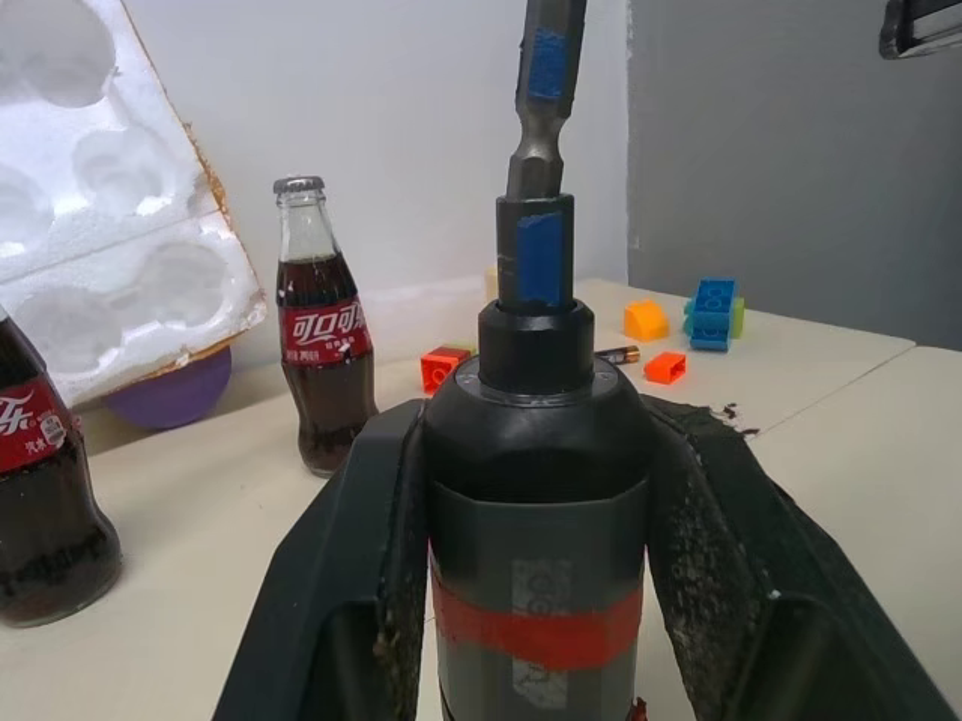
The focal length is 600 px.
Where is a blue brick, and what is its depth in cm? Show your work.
Position in the image: (713, 311)
Edge pixels: (694, 302), (733, 306)
Size in the image = √((733 − 694)² + (306 − 302)²) = 39 px
Real size ≈ 3.3 cm
Distance = focal length × real size ÷ size in the image = 600 × 3.3 ÷ 39 = 50.8 cm
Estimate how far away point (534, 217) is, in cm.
7.7
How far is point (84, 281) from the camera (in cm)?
38.7
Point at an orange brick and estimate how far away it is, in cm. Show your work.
Position in the image: (647, 322)
Edge pixels: (624, 320), (668, 320)
Size in the image = 668 − 624 = 44 px
Real size ≈ 4.0 cm
Distance = focal length × real size ÷ size in the image = 600 × 4.0 ÷ 44 = 54.5 cm
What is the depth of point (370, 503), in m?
0.069
